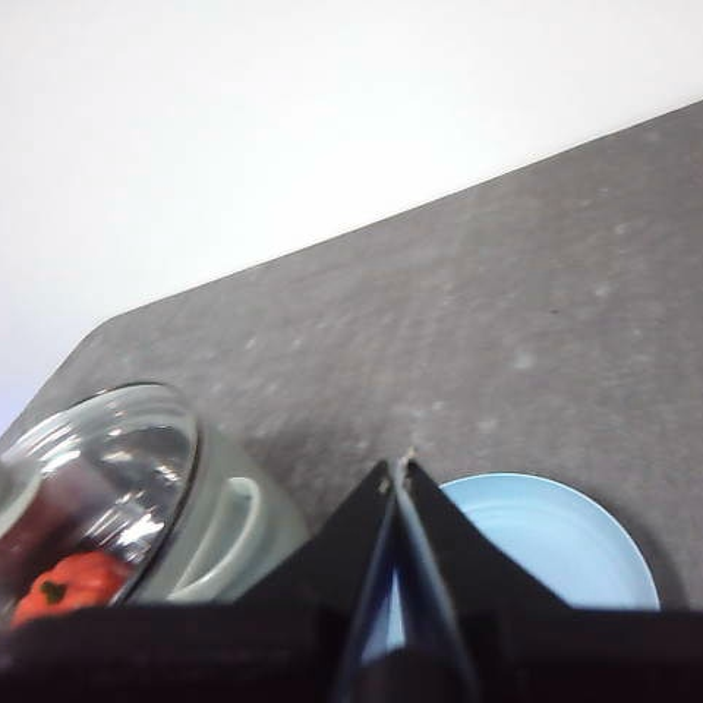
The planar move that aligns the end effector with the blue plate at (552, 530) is 9.0 centimetres right and 16.2 centimetres down.
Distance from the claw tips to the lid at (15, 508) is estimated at 31.1 centimetres.
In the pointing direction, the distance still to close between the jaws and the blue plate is 20.1 centimetres.
